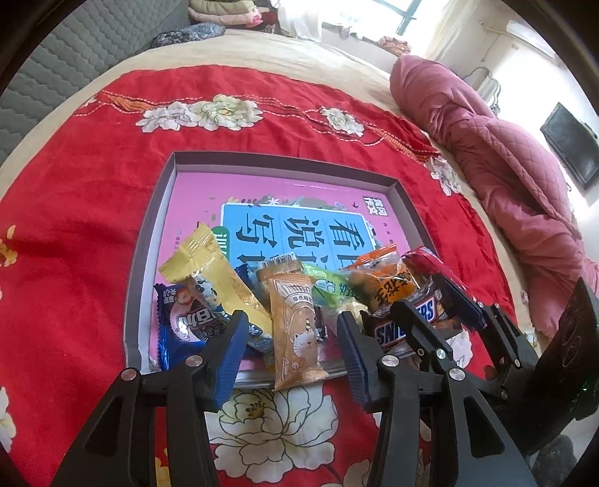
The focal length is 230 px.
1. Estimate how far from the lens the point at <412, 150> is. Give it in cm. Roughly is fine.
43 cm.
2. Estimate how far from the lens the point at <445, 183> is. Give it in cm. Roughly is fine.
43 cm.
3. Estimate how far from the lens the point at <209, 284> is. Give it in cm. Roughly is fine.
12 cm.
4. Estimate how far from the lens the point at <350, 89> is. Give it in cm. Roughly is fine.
57 cm.
